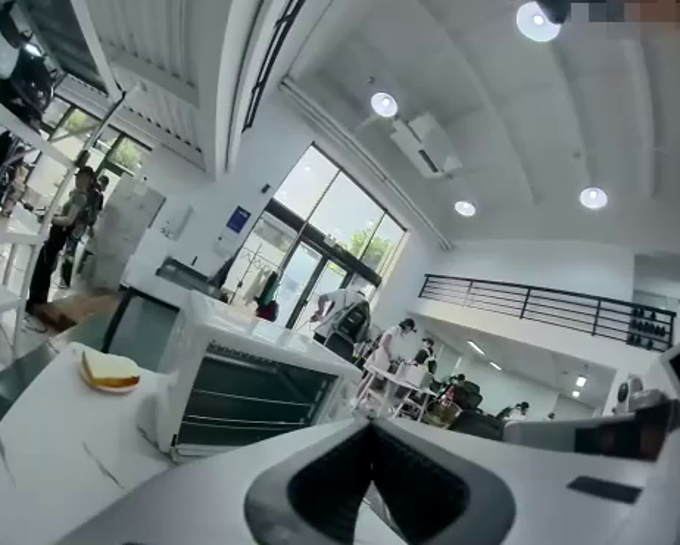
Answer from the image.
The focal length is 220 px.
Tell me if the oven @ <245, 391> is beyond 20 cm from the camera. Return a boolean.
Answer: True
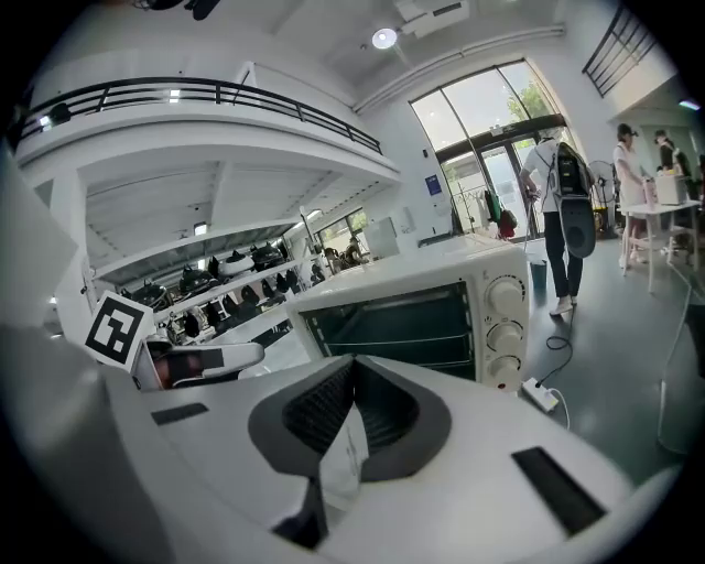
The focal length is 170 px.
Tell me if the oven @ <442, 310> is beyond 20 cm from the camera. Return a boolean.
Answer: True
